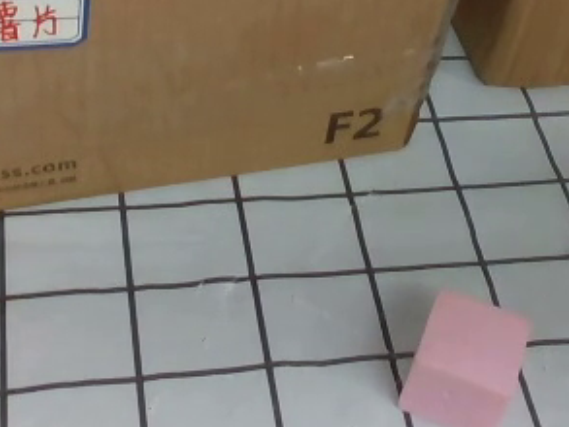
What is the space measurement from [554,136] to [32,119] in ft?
0.78

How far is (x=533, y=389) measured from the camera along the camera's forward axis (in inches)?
17.39

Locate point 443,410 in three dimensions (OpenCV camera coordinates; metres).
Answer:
(0.056, 0.070, 0.420)

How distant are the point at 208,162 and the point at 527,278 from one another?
5.40 inches

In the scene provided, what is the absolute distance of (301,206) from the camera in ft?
1.59

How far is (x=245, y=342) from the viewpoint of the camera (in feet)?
1.45

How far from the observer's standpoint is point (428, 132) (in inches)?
20.44

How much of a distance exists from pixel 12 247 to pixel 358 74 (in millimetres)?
150

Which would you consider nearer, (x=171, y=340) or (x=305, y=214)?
(x=171, y=340)

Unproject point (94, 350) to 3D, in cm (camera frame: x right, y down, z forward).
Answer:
(-6.9, 5.0, 43.1)

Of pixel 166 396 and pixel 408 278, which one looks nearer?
pixel 166 396

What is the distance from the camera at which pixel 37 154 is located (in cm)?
44.1

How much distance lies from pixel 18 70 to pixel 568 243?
235 millimetres

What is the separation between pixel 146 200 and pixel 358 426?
0.418 feet

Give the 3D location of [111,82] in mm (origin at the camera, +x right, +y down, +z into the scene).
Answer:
(-62, -47, 420)

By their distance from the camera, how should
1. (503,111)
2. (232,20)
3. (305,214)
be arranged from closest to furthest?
(232,20)
(305,214)
(503,111)

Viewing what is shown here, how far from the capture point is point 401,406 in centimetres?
42.8

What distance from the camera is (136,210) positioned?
473 millimetres

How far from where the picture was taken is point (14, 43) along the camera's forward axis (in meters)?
0.39

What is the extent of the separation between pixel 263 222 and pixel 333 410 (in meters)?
0.09

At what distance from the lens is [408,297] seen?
18.17 inches

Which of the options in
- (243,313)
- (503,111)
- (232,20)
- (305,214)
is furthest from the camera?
(503,111)

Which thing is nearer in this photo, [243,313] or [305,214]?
[243,313]
